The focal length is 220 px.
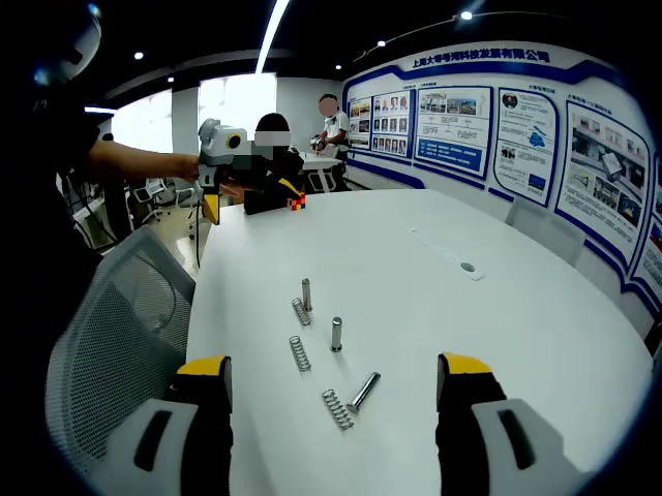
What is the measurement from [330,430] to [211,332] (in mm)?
225

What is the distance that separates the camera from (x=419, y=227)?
25.65 inches

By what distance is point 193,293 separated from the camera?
0.376 m

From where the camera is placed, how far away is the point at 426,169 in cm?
253.9

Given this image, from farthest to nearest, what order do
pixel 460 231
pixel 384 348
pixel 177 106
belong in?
pixel 177 106
pixel 460 231
pixel 384 348

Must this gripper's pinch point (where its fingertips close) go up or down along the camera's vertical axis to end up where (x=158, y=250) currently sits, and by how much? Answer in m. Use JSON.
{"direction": "up", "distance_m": 0.072}

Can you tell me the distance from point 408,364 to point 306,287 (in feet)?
0.596

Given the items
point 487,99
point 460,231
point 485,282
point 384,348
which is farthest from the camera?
point 487,99

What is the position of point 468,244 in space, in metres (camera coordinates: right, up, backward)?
(0.402, 0.035, -0.572)

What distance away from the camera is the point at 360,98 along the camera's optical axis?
11.180 feet

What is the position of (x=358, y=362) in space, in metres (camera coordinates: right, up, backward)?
(0.031, -0.139, -0.260)

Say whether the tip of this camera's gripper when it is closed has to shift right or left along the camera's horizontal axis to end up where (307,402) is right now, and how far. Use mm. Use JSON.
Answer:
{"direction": "left", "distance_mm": 35}

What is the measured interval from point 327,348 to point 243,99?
4874 millimetres

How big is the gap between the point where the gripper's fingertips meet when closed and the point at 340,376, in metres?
0.146

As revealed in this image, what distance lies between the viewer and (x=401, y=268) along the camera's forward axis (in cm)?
45.5

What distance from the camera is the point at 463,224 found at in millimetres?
712

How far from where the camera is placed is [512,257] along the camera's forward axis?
1.679ft

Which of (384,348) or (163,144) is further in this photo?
(163,144)

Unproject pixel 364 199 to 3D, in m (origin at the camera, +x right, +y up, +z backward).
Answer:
(0.124, 0.234, -0.886)

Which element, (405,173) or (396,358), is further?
(405,173)

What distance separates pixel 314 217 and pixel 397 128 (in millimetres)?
2943

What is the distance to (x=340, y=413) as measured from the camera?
196mm

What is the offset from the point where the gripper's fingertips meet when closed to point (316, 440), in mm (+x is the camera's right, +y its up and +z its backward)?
(-24, -131, -41)

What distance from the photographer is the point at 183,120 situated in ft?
9.830

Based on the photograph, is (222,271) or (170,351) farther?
(222,271)

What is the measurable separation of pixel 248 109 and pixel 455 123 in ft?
12.584

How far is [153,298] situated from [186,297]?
0.086m
